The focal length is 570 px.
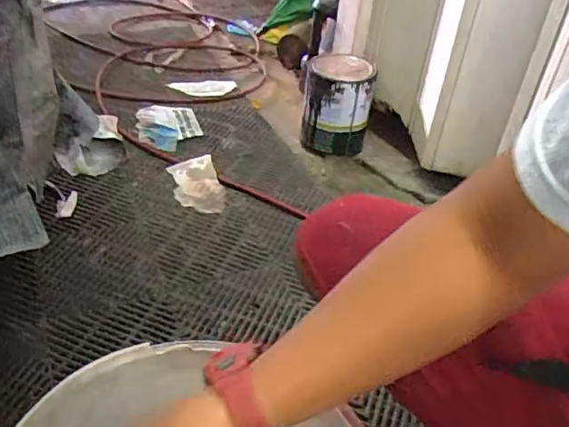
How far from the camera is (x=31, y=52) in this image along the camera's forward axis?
700 mm

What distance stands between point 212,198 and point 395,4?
626 mm

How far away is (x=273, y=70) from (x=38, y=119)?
1.109 metres

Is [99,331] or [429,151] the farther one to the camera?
[429,151]

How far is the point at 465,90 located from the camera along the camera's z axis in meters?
1.129

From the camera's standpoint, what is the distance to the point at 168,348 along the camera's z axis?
0.506 m

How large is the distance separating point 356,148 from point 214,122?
35.8cm

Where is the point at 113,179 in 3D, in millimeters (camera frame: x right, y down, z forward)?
(-363, -72, 1198)

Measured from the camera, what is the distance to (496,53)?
3.552 feet

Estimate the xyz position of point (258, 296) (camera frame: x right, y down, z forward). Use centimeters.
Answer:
(-4.4, 14.3, 97.1)

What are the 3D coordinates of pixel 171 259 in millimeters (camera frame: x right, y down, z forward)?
(-206, 85, 1032)

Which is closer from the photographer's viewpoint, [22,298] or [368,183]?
[22,298]

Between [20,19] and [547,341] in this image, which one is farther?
[20,19]

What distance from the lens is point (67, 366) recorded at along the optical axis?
32.92 inches

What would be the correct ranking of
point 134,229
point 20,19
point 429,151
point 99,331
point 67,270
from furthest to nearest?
1. point 429,151
2. point 134,229
3. point 67,270
4. point 99,331
5. point 20,19

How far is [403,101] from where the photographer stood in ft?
4.540

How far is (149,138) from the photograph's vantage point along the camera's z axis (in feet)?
4.376

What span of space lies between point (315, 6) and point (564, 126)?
128.1cm

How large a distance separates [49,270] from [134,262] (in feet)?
0.479

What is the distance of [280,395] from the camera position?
40.1 centimetres

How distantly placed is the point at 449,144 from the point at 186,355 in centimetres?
85.2

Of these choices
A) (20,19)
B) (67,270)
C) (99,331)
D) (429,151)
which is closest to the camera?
(20,19)

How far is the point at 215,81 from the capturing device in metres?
1.629
